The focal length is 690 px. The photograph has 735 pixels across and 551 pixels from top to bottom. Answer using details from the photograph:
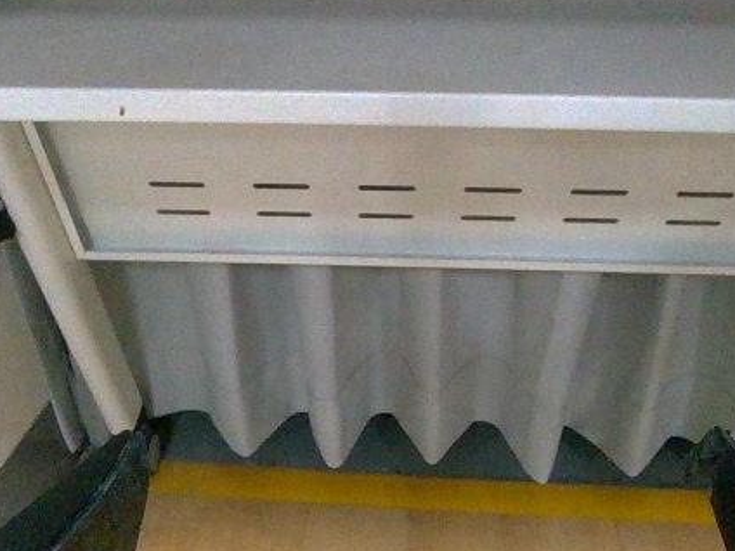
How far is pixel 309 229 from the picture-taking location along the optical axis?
1.978 feet

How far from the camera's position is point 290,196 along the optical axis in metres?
0.58

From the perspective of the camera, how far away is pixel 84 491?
82mm

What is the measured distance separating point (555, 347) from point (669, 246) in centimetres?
14.9

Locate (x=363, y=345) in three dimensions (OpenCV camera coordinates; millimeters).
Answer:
(-5, 77, 759)

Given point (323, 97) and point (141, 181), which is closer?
point (323, 97)

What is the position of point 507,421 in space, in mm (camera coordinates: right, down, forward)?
(155, 163, 769)

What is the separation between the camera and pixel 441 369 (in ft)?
2.37

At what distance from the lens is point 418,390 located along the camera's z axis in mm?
751

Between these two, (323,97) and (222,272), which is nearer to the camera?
(323,97)

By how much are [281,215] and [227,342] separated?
0.19 m

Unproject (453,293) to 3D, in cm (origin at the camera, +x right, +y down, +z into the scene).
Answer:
(8.2, 1.8, 66.7)

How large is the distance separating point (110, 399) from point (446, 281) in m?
0.37

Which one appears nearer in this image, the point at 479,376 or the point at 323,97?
the point at 323,97

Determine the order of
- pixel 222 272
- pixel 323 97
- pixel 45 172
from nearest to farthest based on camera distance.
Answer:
pixel 323 97 < pixel 45 172 < pixel 222 272

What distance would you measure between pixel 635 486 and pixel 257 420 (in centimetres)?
45.2

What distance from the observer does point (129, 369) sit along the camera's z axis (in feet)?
2.39

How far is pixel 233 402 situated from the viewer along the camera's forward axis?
75.8 centimetres

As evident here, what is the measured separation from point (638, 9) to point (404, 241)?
0.25m

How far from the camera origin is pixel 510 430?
2.548ft

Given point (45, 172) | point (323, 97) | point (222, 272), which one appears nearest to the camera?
point (323, 97)

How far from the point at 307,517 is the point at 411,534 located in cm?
11.8

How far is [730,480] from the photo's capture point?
94mm
